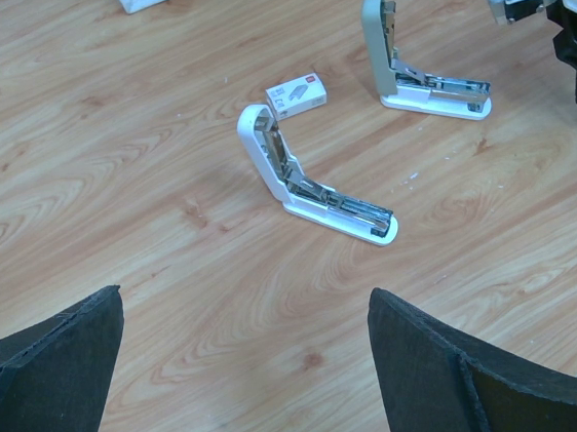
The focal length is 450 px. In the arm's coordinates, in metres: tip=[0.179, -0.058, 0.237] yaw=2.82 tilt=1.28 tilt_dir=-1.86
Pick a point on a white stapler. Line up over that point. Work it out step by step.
White stapler: at (311, 199)
Where the gripper would land: (272, 373)
Offset right in the picture ≈ 0.037 m
Offset up in the picture ≈ 0.143 m
Picture right, in the arm's axes = (cos(yaw), sin(yaw)) = (cos(2.82), sin(2.82)) = (-0.949, 0.316)
Picture up, in the arm's axes = (-sin(yaw), cos(yaw)) = (-0.316, -0.949)
Move = offset right × picture right + offset up × picture up = 0.037 × (-0.949, 0.316) + 0.143 × (-0.316, -0.949) = (-0.080, -0.124) m
Target = tip + move = (0.179, -0.058) + (-0.080, -0.124) = (0.099, -0.182) m
Distance to move = √((-0.080)² + (-0.124)²) = 0.148 m
Already lined up (within 0.02 m)? 0.148 ≥ 0.02, so no
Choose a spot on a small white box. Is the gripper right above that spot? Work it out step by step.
Small white box: at (299, 94)
Where the gripper would land: (272, 373)
Offset right in the picture ≈ 0.031 m
Offset up in the picture ≈ 0.264 m
Picture right, in the arm's axes = (cos(yaw), sin(yaw)) = (cos(2.82), sin(2.82)) = (-0.949, 0.316)
Picture up, in the arm's axes = (-sin(yaw), cos(yaw)) = (-0.316, -0.949)
Move = offset right × picture right + offset up × picture up = 0.031 × (-0.949, 0.316) + 0.264 × (-0.316, -0.949) = (-0.113, -0.241) m
Target = tip + move = (0.179, -0.058) + (-0.113, -0.241) = (0.066, -0.299) m
Distance to move = √((-0.113)² + (-0.241)²) = 0.266 m
Lined up (within 0.02 m)? 0.266 ≥ 0.02, so no
